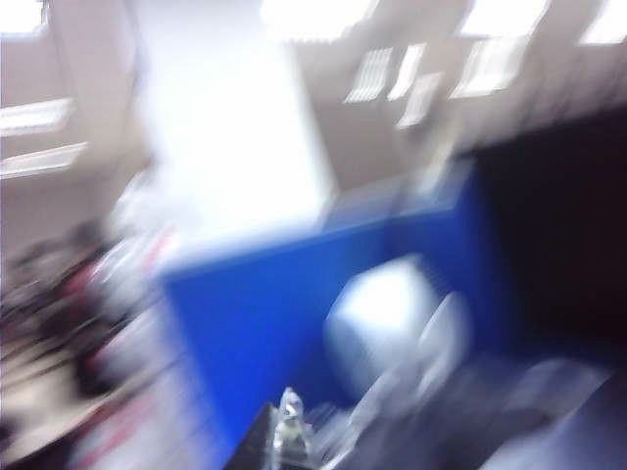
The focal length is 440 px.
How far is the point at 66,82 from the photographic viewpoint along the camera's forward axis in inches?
108.43

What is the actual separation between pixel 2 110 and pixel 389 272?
9.883 ft

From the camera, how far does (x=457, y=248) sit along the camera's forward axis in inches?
33.53

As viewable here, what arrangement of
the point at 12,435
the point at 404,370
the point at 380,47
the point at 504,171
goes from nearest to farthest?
1. the point at 12,435
2. the point at 504,171
3. the point at 404,370
4. the point at 380,47

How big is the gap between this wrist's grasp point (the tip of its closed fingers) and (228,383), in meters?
0.784

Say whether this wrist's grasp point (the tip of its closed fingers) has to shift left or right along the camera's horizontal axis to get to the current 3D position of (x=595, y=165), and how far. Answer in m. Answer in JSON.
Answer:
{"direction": "right", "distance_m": 0.323}

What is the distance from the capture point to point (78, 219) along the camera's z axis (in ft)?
10.371

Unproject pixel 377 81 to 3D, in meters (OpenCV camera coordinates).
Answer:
(0.399, -1.035, 3.043)

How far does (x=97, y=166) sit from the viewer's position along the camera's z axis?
3.095 m

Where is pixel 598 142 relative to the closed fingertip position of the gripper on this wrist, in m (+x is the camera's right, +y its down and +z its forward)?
(0.319, -0.138, 0.402)

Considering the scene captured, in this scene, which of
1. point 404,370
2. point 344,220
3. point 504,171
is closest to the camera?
point 504,171

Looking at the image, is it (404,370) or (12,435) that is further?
(404,370)

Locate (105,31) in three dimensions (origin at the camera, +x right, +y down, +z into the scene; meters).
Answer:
(-1.263, -1.192, 2.643)

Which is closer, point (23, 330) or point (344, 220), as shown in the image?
point (344, 220)

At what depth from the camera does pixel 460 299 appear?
32.97 inches

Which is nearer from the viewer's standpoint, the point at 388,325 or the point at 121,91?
the point at 388,325

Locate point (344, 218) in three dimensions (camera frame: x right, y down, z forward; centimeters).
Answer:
(5.4, -3.1, 94.6)

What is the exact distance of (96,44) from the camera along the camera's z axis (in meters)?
2.670

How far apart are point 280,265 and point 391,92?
2.489m

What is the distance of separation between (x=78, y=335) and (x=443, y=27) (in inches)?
106.86

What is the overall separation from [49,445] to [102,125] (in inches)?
115.38

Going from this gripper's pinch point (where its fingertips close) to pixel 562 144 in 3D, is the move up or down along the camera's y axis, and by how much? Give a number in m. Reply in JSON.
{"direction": "up", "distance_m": 0.143}

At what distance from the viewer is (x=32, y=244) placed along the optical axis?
10.098 ft

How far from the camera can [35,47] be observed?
262.9 centimetres

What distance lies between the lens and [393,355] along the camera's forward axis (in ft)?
2.640

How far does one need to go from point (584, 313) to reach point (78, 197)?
10.760 ft

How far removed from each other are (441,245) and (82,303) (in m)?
1.954
